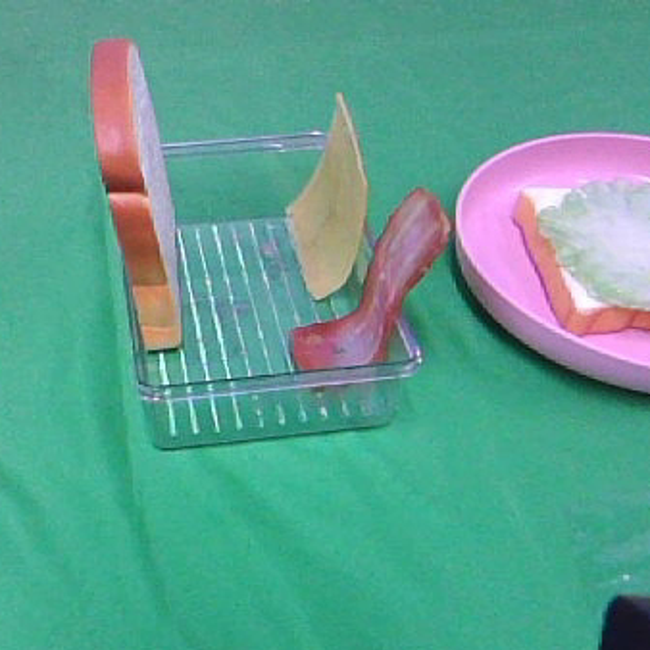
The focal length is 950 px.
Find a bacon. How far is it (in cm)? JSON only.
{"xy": [416, 235], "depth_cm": 44.9}
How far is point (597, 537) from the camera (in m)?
0.436
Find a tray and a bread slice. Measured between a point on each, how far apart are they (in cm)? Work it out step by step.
Tray: pixel (231, 385), depth: about 43.8 cm
Bread slice: pixel (125, 124), depth: about 41.0 cm
Offset in the image plane: about 12.1 cm
Depth offset = 43.8 - 41.0 = 2.8 cm
Straight-line distance = sqrt(offset in the image plane^2 + depth offset^2) = sqrt(12.1^2 + 2.8^2) = 12.4 cm
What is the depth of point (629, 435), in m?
0.475
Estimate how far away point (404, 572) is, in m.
0.422
